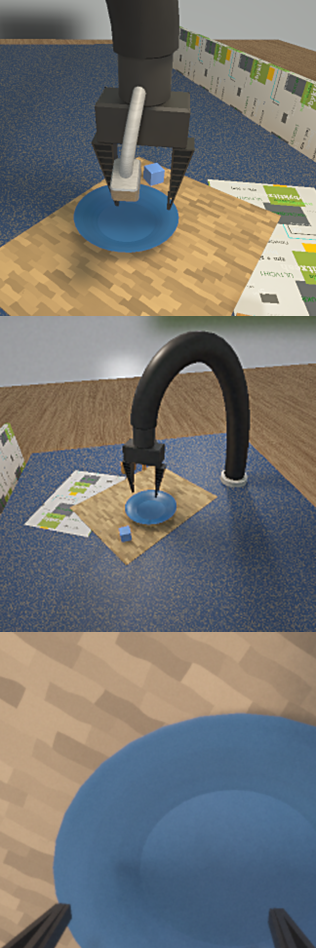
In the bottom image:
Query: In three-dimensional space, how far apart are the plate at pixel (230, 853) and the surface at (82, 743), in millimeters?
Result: Close to 82 millimeters.
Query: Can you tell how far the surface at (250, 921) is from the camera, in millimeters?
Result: Depth: 163 millimeters.
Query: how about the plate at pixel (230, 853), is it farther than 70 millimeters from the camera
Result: Yes.
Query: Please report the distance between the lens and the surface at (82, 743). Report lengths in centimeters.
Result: Depth: 14.9 centimeters.
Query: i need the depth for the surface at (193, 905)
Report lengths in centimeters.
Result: The surface at (193, 905) sits about 16.5 centimeters away.
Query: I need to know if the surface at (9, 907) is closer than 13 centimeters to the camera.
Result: No.
